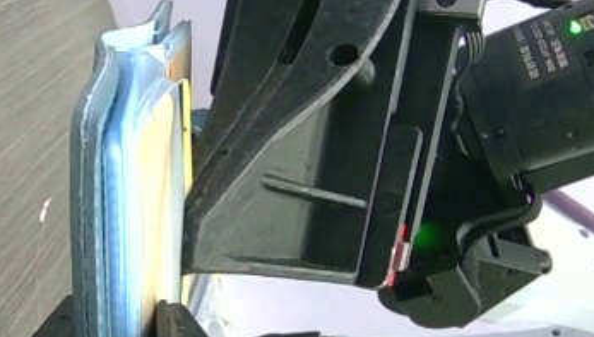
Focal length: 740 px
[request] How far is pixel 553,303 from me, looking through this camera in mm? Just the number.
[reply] 396
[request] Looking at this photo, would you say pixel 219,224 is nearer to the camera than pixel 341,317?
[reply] yes
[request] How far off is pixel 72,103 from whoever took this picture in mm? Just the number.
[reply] 571
